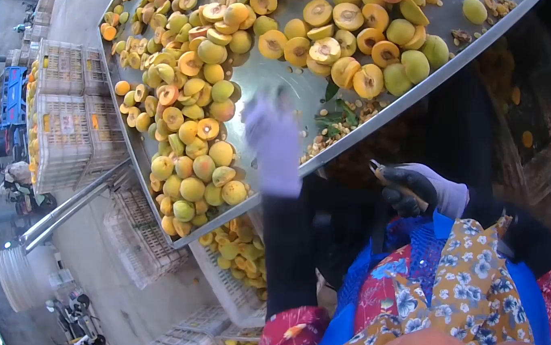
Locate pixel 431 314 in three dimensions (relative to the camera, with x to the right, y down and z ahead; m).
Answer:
(0.119, 0.108, 0.136)

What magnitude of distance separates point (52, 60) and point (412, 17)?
1.470 m

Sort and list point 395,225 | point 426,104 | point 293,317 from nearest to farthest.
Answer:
1. point 293,317
2. point 395,225
3. point 426,104

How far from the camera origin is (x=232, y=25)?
488 mm

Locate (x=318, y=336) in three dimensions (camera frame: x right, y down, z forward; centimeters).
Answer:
(6.4, 23.0, 29.0)

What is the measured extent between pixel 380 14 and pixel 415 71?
123 mm

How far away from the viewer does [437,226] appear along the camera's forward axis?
270 mm

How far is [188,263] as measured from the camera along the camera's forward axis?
1.335 m

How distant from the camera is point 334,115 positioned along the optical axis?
1.567 ft

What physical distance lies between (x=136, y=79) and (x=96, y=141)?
0.389m

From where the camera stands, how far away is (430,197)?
33.0 centimetres

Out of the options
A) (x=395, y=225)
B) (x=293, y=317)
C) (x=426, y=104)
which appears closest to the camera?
(x=293, y=317)

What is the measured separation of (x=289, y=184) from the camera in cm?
34.4

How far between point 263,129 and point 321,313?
0.926 ft

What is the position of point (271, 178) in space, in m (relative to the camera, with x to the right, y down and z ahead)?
(-0.006, 0.008, 0.346)

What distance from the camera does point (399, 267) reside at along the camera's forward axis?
0.293 metres

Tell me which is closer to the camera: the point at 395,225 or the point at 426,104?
the point at 395,225

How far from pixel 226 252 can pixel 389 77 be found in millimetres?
801

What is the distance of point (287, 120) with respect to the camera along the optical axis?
34.4 cm

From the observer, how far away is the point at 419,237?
268 millimetres

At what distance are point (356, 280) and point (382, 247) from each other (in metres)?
0.160

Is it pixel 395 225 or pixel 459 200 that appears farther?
pixel 395 225
